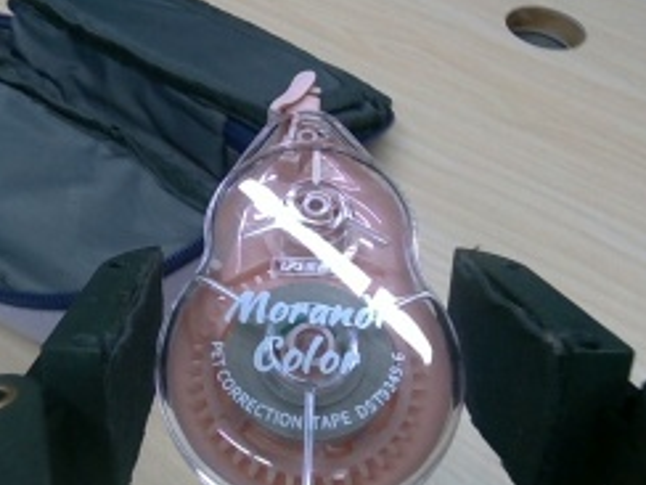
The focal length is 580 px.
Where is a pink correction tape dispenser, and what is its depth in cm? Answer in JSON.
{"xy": [313, 390], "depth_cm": 7.9}
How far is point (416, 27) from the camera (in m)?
0.362
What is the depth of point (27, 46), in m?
0.304
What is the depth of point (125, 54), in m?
0.272
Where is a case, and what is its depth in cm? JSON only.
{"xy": [11, 144], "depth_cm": 28.0}
